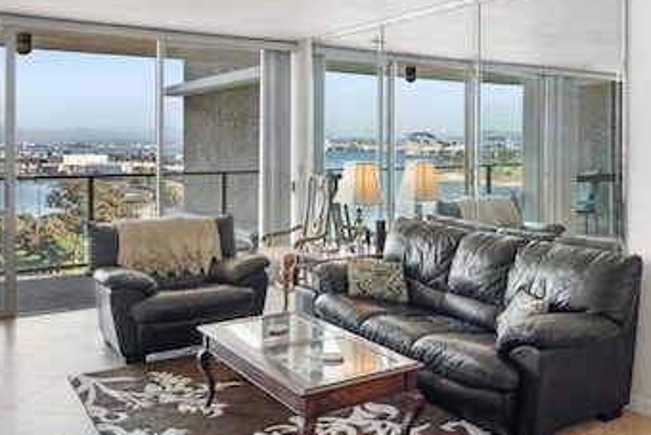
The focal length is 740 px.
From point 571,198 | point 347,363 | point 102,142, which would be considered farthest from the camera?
point 102,142

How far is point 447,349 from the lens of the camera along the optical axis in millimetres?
3691

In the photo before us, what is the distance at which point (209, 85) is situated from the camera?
25.3 feet

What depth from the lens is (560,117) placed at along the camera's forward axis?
14.9ft

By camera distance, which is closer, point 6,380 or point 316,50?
point 6,380

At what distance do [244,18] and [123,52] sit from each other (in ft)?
5.03

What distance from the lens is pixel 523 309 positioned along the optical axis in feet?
12.3

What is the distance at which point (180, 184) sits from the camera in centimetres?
750

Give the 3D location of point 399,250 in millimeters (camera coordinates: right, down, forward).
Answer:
(540, 238, 5317)

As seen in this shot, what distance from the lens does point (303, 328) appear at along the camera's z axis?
4080 millimetres

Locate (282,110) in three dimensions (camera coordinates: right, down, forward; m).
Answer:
(-0.42, -1.09, 7.76)

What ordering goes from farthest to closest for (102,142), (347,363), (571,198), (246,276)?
(102,142) → (246,276) → (571,198) → (347,363)

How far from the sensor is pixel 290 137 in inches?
307

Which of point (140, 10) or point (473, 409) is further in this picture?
point (140, 10)

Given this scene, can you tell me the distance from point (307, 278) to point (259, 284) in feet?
1.57

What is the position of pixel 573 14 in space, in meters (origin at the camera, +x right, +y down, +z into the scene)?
(1.49, -1.22, 4.35)

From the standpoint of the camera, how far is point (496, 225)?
5078mm

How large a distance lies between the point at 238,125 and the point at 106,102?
1347 mm

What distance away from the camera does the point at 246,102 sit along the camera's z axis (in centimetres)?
793

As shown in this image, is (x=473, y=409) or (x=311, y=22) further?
(x=311, y=22)

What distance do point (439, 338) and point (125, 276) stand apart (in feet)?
7.47

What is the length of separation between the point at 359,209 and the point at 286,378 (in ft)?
11.7

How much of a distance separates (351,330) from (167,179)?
343 cm
